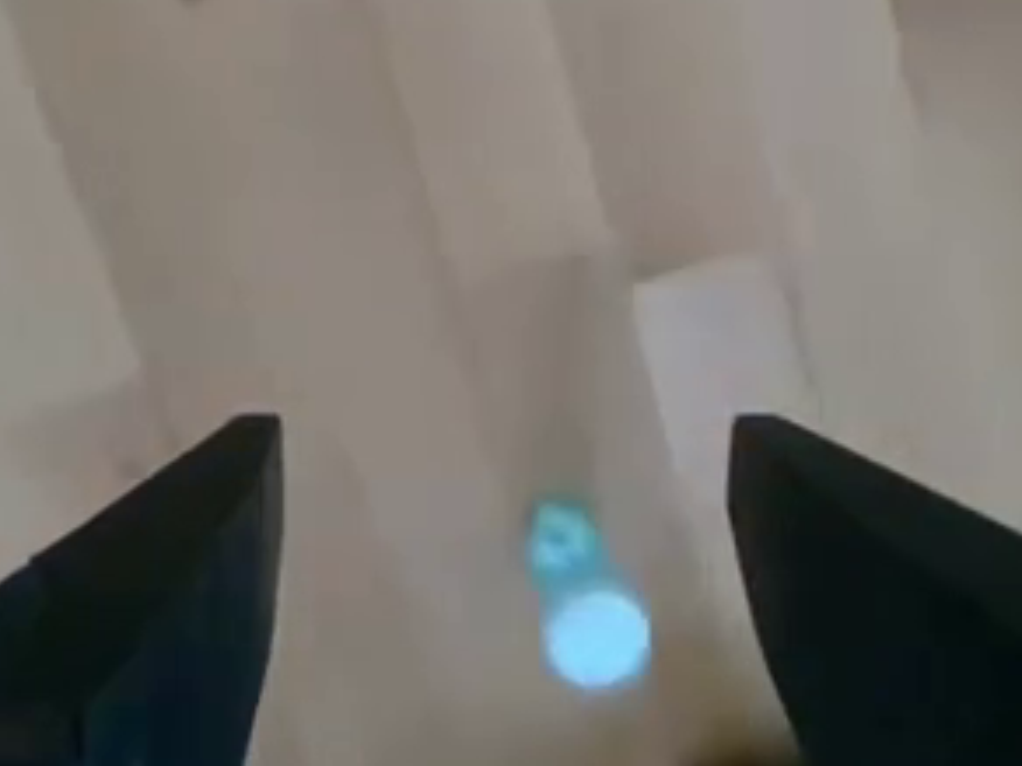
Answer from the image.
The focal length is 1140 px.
Would the white cap at 593,624 go between two walls 2 cm apart? Return JSON. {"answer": false}
The white cap at 593,624 is how far from the camera, in centimetres? Return JSON. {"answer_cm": 36.0}
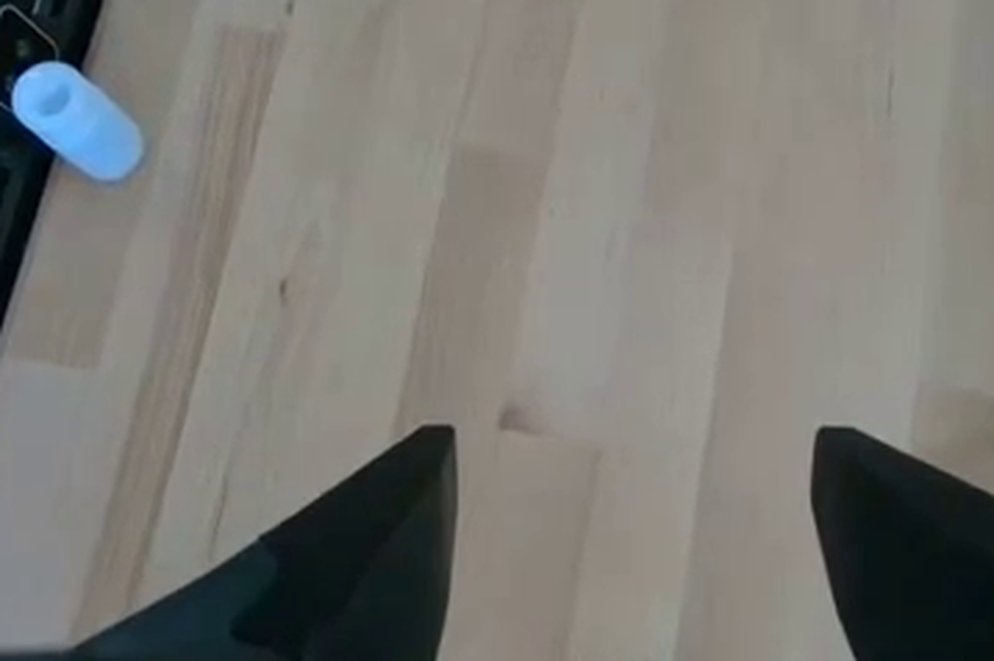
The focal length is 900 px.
The white cap at 62,106 is how far from the camera, in centimetres? Return JSON. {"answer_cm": 37.8}
